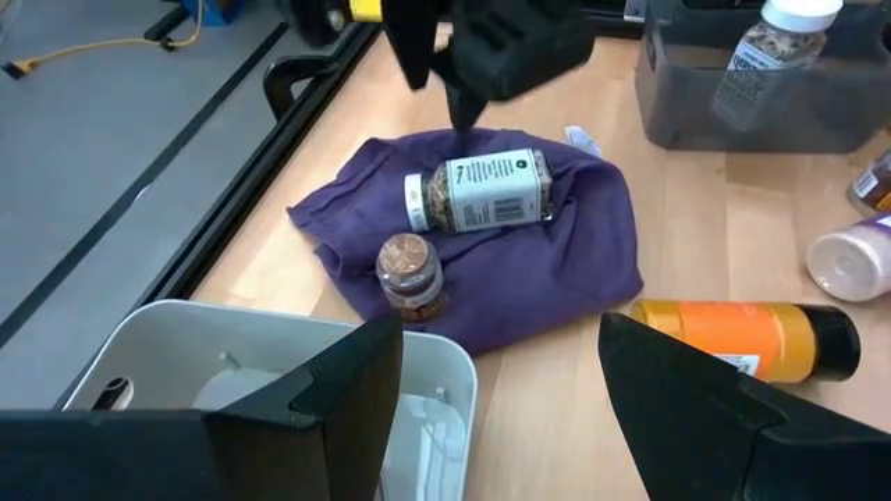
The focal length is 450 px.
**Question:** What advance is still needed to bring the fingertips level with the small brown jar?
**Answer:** 0.159 m

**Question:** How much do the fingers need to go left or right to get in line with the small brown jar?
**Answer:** 0.037 m to the left

